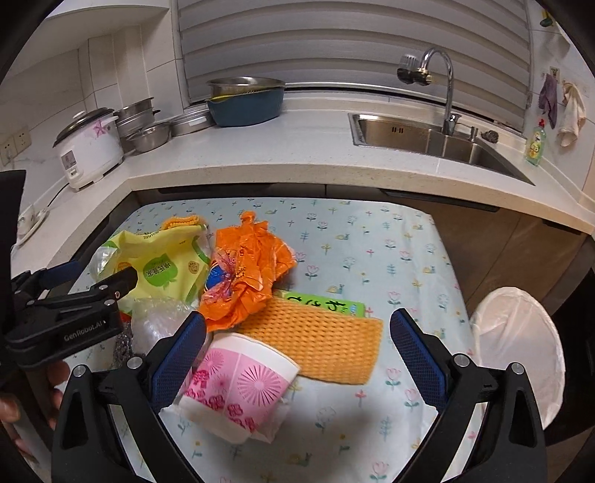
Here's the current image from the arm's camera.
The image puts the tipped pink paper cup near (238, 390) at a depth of 15.0 centimetres.
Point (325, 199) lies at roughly 42.4 centimetres from the camera.
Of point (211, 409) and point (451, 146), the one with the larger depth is point (451, 146).
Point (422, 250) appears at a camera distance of 31.2 centimetres.
